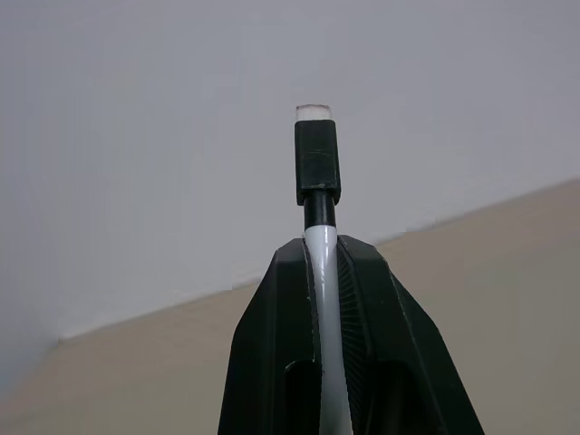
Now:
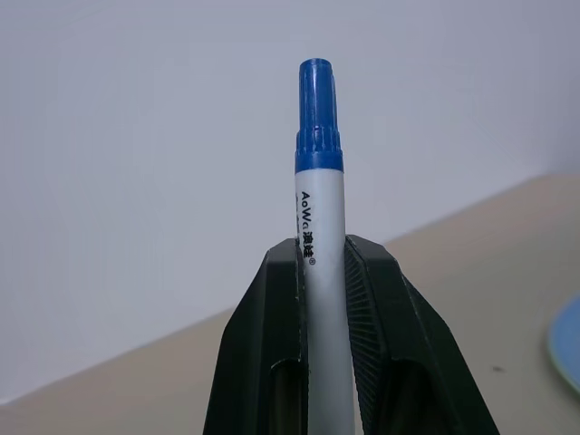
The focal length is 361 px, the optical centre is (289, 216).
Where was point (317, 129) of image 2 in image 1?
moved
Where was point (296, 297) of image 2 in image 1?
on the gripper
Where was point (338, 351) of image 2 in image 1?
moved
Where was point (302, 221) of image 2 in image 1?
moved
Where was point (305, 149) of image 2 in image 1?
moved
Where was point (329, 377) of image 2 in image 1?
moved
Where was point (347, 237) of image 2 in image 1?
on the gripper
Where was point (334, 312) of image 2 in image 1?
moved
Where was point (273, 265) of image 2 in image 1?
on the gripper
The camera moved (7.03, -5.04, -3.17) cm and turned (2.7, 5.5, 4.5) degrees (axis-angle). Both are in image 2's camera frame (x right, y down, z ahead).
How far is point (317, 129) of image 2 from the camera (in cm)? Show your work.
Match in image 1: it moved, so can't triangulate
Estimated depth ≈ 9.7 cm
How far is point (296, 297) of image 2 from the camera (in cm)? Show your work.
Match in image 1: it moves with the camera, so can't triangulate
Estimated depth ≈ 6.7 cm
